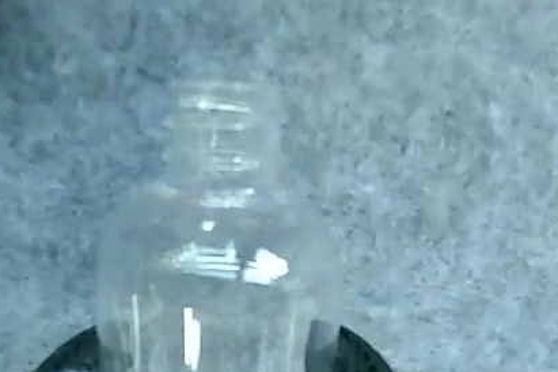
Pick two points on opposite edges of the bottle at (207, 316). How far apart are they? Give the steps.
Actual span ≈ 4.8 cm
Endpoints: (96, 316), (322, 318)
Span in the image = sqrt((322 - 96)^2 + (318 - 316)^2) = 226 px
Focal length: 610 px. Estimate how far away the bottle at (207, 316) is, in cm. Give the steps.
Distance = focal length * actual span / span in the image = 610 * 4.8 / 226 = 13.0 cm
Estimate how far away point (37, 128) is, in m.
0.127
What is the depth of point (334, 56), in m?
0.129
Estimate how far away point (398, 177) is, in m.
0.135
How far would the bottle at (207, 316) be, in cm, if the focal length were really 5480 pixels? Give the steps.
Distance = focal length * actual span / span in the image = 5480 * 4.8 / 226 = 116.4 cm
